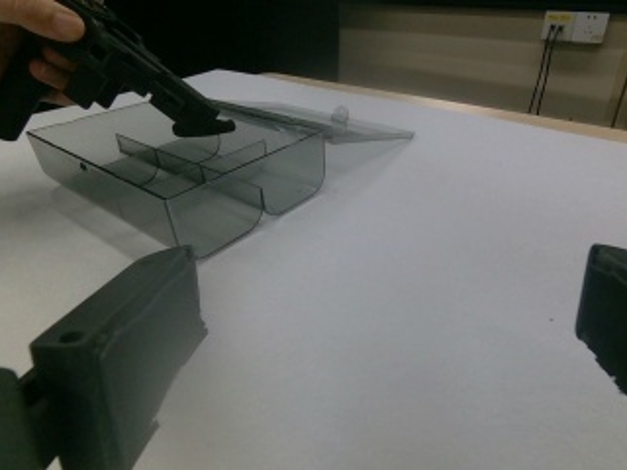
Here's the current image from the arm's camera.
distance camera the box @ [218, 210]
Answer:
24.3 centimetres
what depth is the point at [116, 44] at
Answer:
27.2 centimetres
Is the distance from the camera to the point at [285, 429] greater than the distance to the point at [322, 322]?
Answer:
no
In this picture, how far from the camera is the point at [339, 423]?
Answer:
15.3 centimetres
Which is further into the scene, the point at [85, 98] or the point at [598, 369]?
Answer:
the point at [85, 98]
